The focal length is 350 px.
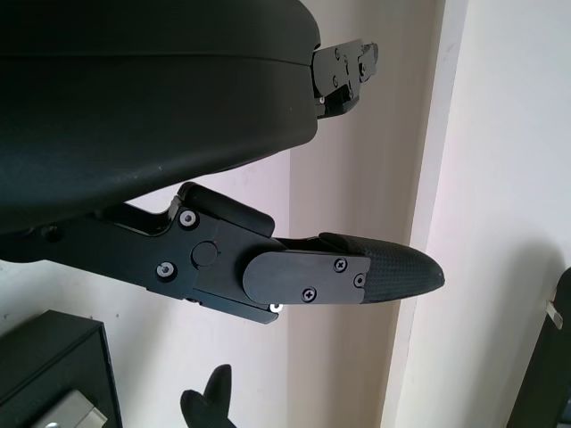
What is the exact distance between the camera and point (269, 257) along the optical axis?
91 millimetres

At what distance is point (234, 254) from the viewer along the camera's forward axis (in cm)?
9.0

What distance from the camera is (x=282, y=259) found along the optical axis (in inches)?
3.66

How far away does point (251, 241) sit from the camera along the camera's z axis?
9.1cm

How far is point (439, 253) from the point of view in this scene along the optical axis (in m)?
0.420
